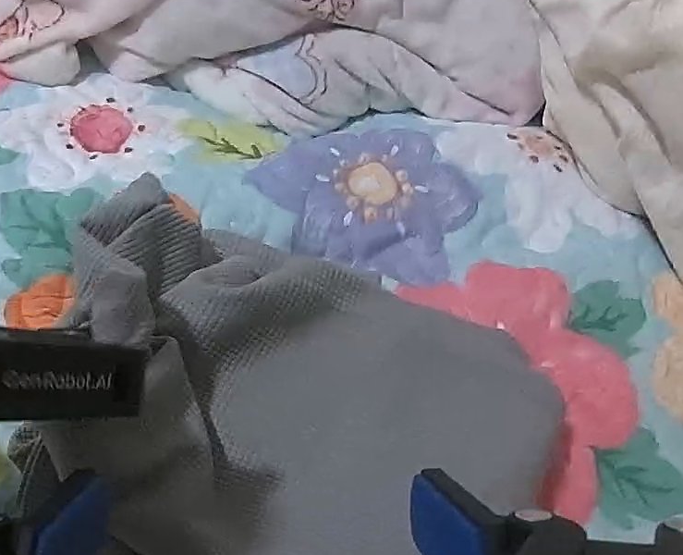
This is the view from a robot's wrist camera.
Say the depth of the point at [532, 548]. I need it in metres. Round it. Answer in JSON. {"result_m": 0.09}
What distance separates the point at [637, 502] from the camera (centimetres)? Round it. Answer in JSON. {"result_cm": 30}
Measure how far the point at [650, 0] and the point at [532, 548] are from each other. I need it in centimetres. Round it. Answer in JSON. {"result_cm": 39}
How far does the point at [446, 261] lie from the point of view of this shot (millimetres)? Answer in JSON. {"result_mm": 402}
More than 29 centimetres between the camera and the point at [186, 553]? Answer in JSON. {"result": false}
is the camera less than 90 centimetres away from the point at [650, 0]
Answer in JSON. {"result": true}
